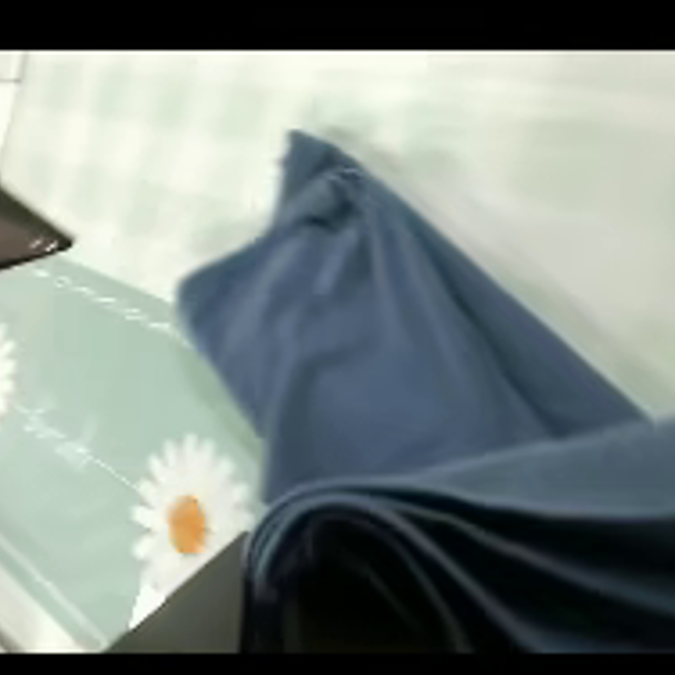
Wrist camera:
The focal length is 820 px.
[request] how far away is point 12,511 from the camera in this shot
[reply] 0.676 meters
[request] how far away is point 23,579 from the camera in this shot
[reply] 0.652 meters
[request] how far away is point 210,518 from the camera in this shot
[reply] 0.522 meters
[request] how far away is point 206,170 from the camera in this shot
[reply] 0.576 meters
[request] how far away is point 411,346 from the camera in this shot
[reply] 0.427 meters
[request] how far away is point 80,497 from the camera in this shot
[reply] 0.619 meters
